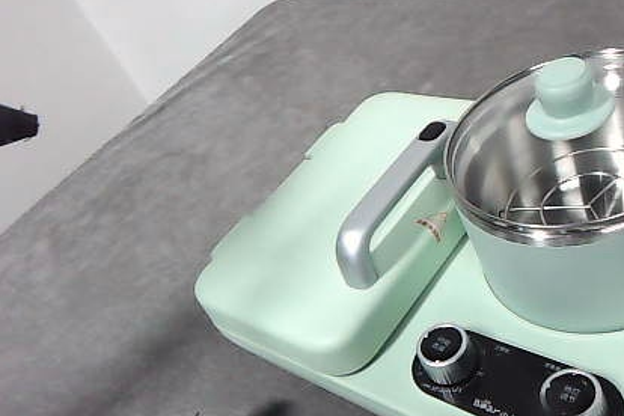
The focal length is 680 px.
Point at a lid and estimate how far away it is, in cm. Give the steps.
Position in the image: (594, 142)
Endpoints: (561, 57), (611, 231)
Size in the image = sqrt((611 - 561)**2 + (231 - 57)**2) = 181 px
Physical size ~ 10.0 cm
Depth = focal length * physical size / size in the image = 680 * 10.0 / 181 = 37.6 cm
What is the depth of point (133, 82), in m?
1.403
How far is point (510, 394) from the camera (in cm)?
39.3
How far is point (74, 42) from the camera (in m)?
1.275
